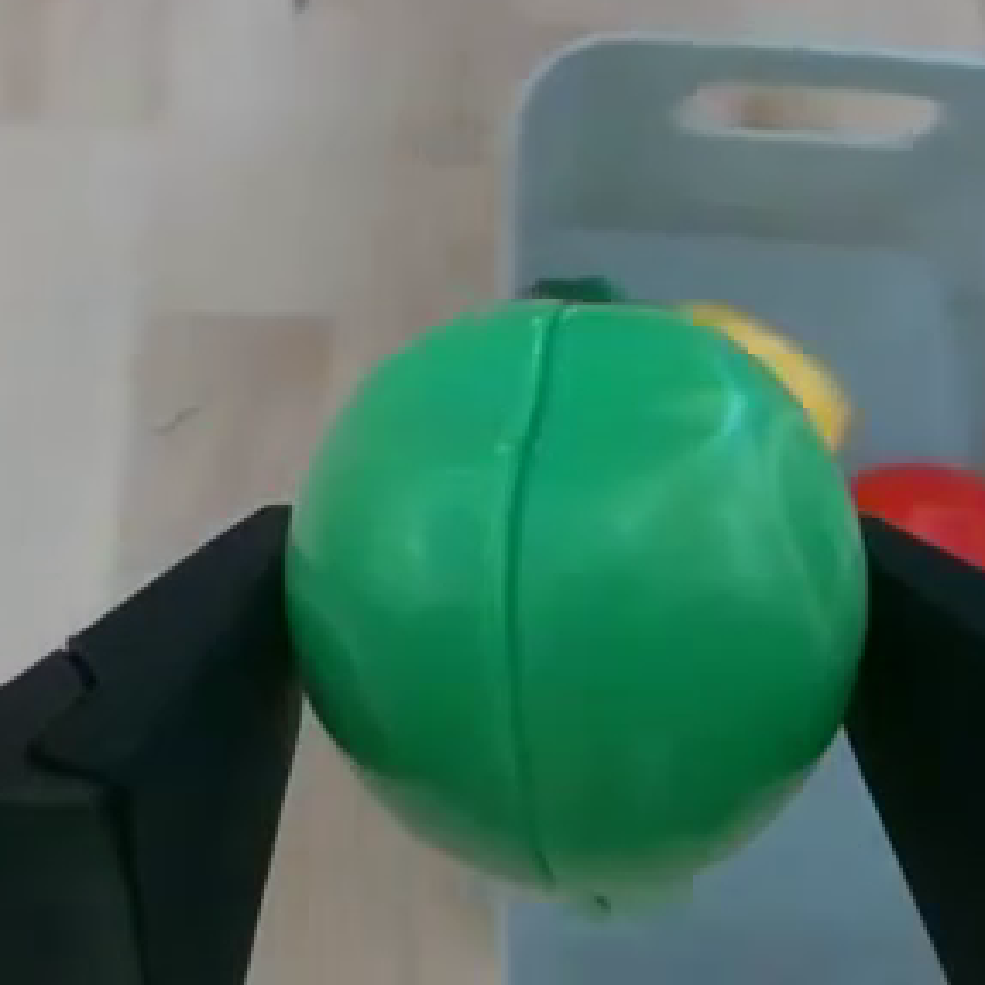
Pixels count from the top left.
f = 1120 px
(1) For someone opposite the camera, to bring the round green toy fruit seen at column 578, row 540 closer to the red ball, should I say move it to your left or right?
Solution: Left
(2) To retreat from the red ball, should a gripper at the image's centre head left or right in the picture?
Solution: Left
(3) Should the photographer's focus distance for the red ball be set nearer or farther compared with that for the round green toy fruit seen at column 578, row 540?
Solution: Farther
